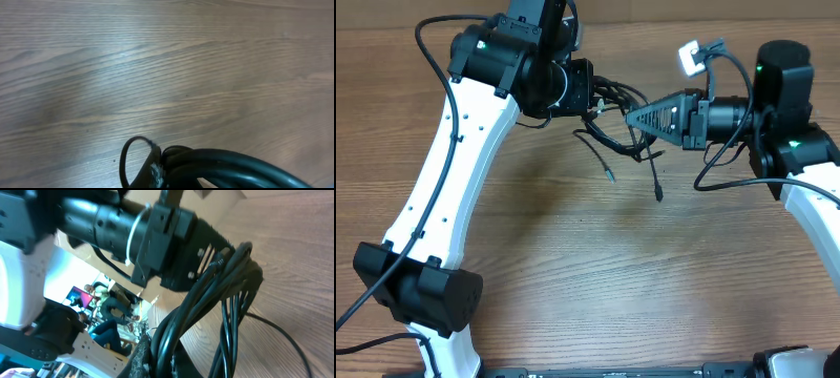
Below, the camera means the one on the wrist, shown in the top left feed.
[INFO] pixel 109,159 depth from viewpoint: 33.5 cm.
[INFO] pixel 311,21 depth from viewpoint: 53.8 cm.
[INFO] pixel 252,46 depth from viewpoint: 45.3 cm.
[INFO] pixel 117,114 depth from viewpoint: 33.4 cm.
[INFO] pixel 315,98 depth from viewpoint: 57.6 cm.
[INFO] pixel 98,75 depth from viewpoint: 31.7 cm.
